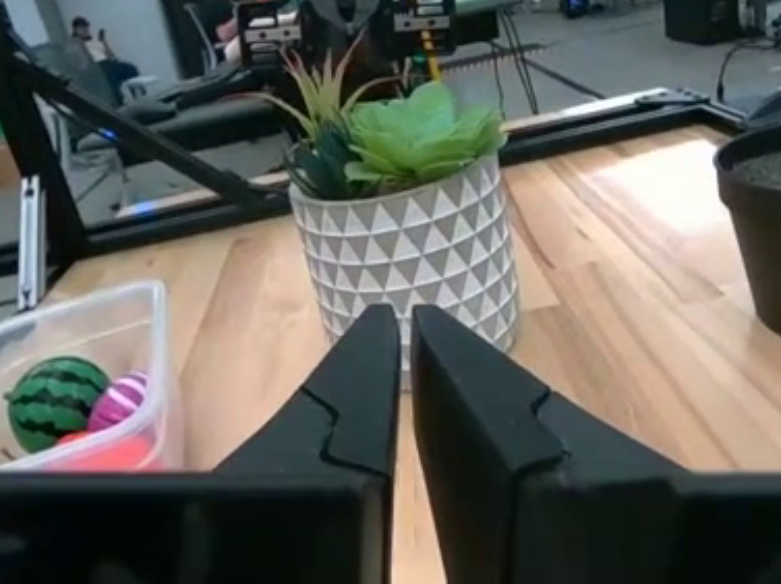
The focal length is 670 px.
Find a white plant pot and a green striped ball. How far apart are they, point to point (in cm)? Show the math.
White plant pot: at (409, 249), depth ≈ 37.9 cm
Green striped ball: at (54, 394), depth ≈ 39.2 cm
Gap across the image ≈ 22.3 cm
Depth gap = 39.2 − 37.9 = 1.3 cm
Distance = √(gap across the image² + depth gap²) = √(22.3² + 1.3²) = 22.3 cm
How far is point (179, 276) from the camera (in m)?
0.68
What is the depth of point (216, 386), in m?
0.46
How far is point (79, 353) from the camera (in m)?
0.45
